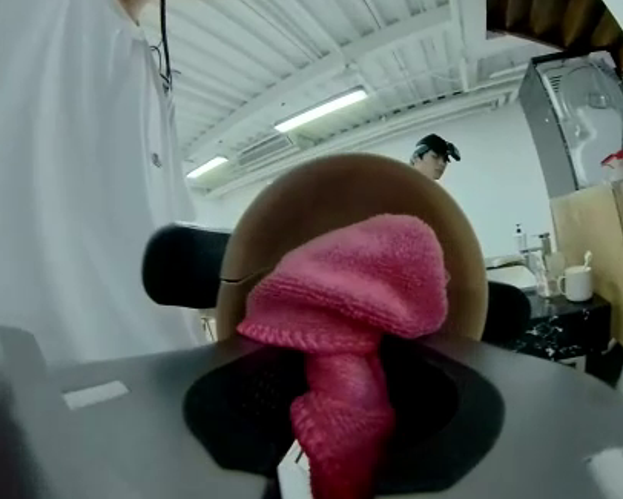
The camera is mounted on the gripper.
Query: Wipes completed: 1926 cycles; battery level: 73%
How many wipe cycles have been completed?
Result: 1926 cycles
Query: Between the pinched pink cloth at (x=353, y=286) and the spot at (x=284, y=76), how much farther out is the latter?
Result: 201.3cm.
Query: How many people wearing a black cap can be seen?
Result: One person
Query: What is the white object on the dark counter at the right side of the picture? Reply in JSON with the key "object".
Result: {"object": "mug"}
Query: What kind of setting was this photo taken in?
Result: It is an indoor room with white walls and a white ceiling with long lights.
